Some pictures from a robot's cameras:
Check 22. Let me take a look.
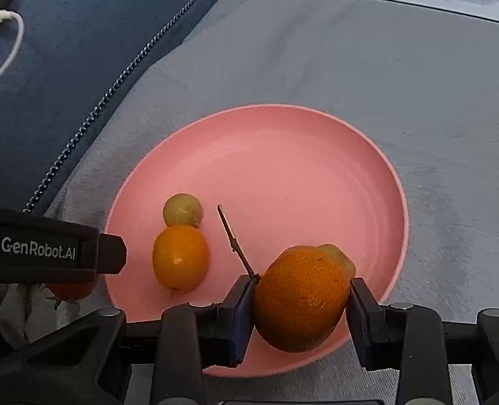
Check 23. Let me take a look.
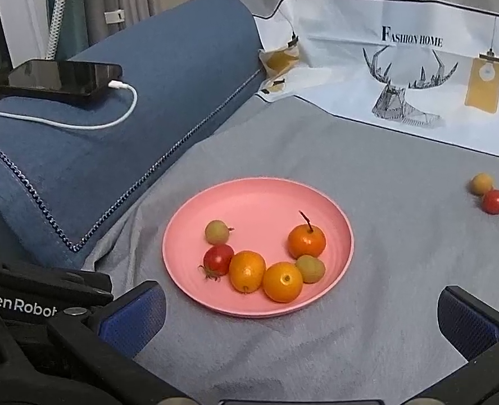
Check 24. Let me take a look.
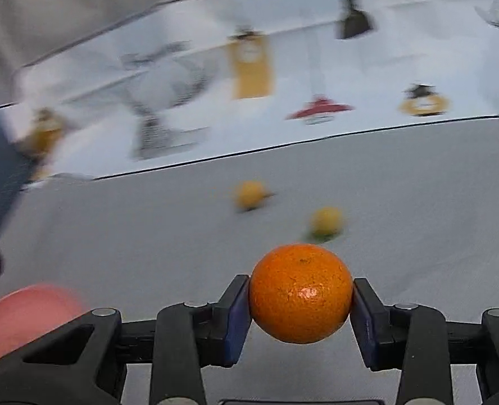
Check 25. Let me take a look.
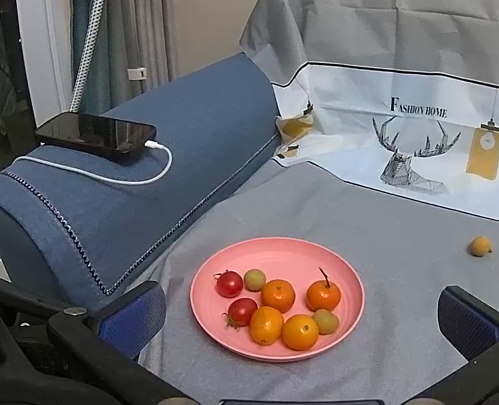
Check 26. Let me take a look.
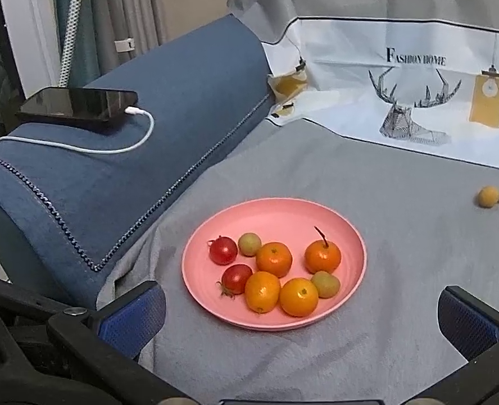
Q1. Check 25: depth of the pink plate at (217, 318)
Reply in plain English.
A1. Roughly 464mm.

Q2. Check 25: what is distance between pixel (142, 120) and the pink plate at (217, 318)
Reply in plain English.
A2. About 298mm apart.

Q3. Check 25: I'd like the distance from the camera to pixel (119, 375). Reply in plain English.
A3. About 69mm.

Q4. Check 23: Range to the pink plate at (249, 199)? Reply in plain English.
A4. It's 505mm away.

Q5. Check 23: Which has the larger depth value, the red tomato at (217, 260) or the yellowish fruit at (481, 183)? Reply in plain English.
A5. The yellowish fruit is farther.

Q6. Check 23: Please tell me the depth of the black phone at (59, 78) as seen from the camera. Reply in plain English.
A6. It's 447mm away.

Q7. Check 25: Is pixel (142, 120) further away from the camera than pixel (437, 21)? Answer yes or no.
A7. No

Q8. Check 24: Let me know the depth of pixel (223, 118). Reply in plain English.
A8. About 599mm.

